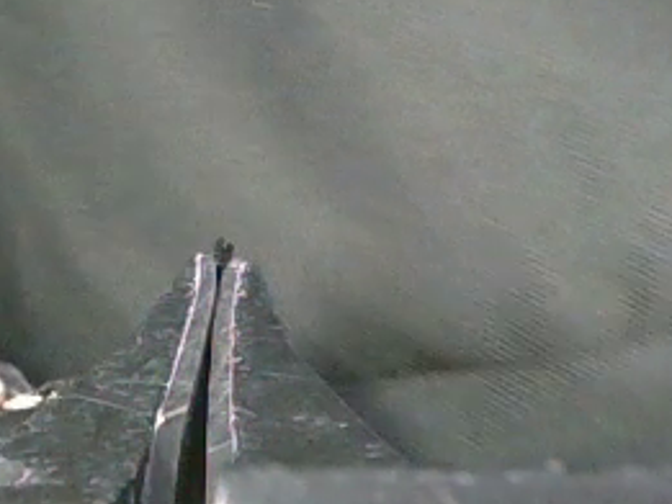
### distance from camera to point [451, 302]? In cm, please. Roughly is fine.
22 cm.

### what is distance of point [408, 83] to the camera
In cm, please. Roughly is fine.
22 cm.

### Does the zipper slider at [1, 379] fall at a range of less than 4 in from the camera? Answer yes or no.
No.

